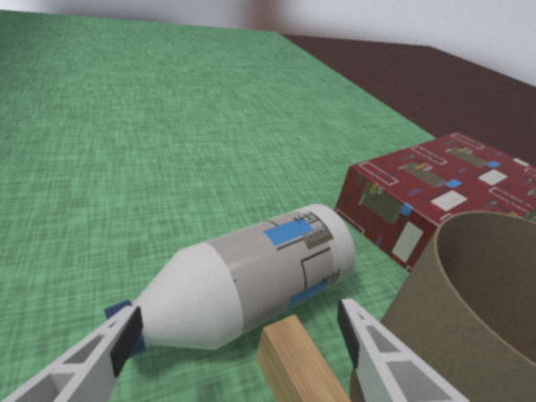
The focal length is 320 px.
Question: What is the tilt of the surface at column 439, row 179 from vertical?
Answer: around 90 degrees

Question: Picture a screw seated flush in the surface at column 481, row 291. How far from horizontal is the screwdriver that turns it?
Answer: around 0 degrees

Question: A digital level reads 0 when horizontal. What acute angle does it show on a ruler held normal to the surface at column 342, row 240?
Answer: around 50 degrees

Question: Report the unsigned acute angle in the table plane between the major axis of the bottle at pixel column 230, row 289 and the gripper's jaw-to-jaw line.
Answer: around 32 degrees

